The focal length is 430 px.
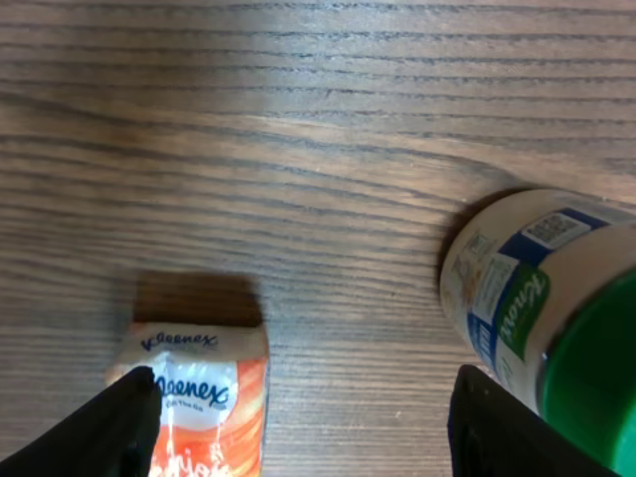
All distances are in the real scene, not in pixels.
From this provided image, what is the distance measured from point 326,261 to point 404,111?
0.06m

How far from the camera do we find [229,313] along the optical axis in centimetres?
16.0

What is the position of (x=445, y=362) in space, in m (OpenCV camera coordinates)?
(0.054, 0.053, 0.187)

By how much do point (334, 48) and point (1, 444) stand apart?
195 mm

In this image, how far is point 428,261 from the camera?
0.17 meters

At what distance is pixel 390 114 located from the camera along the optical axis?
5.75 inches

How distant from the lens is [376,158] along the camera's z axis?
0.15m

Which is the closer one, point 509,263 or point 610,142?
point 509,263

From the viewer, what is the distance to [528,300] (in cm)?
12.5

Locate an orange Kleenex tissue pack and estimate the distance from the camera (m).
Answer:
(207, 411), 0.140 m

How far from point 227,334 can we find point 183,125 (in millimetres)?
72

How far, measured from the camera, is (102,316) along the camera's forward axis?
15.1cm

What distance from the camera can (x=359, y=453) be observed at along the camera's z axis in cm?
19.7

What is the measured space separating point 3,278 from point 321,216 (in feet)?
0.37

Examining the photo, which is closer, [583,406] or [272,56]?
[583,406]

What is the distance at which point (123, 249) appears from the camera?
0.14m

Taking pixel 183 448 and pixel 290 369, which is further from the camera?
pixel 290 369

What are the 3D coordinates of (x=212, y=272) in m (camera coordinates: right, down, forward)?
(-0.038, 0.012, 0.153)
